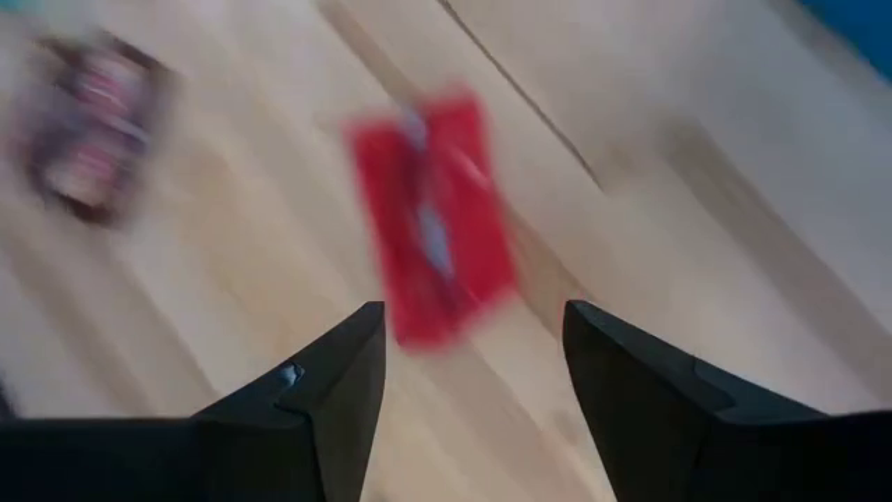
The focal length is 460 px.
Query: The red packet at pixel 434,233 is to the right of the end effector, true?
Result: no
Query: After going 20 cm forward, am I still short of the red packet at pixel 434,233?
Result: no
